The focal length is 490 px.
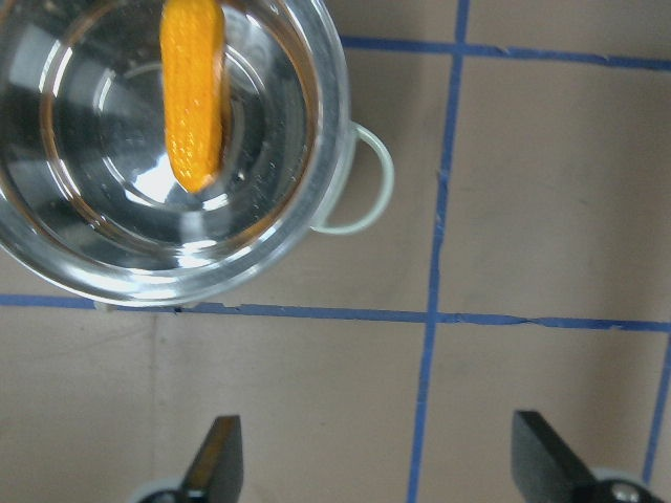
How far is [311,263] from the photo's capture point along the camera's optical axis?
434 millimetres

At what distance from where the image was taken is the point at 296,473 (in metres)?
0.46

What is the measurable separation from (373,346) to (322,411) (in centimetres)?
7.8

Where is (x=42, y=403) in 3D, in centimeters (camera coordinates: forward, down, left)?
(44.1, 13.9, 26.8)

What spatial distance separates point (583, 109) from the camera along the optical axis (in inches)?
16.74

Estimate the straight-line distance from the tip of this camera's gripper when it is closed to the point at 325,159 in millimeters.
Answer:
179

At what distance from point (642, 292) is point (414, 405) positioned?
0.777 feet

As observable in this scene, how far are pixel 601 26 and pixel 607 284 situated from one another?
22.7 cm

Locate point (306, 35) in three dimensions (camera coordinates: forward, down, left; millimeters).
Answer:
(293, -130, 19)

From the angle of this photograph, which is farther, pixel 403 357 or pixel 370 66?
pixel 403 357

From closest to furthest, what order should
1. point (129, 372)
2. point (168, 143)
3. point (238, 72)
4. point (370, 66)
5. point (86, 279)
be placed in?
point (86, 279) < point (168, 143) < point (238, 72) < point (370, 66) < point (129, 372)

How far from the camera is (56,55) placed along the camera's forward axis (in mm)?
345

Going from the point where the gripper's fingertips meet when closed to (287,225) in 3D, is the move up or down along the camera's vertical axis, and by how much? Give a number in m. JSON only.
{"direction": "up", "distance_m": 0.074}

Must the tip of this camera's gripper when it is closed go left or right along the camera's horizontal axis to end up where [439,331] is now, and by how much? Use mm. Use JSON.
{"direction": "right", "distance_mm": 82}

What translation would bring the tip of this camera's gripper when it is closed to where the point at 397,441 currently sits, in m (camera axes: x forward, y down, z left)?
(0.304, 0.123, -0.045)

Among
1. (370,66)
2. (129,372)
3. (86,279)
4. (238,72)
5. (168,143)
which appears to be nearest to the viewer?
(86,279)

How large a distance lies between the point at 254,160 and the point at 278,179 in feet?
0.09

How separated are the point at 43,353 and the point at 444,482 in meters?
0.39

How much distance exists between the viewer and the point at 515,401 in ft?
1.52

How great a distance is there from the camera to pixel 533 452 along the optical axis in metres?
0.13

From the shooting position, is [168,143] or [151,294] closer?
[151,294]

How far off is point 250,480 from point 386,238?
0.26 m

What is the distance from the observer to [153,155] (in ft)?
1.28

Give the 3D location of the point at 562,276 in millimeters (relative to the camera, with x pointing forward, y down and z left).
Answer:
(447, 23, -206)

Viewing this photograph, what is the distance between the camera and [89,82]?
1.206 ft

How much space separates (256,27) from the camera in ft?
1.19

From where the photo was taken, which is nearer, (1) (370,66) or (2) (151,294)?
(2) (151,294)
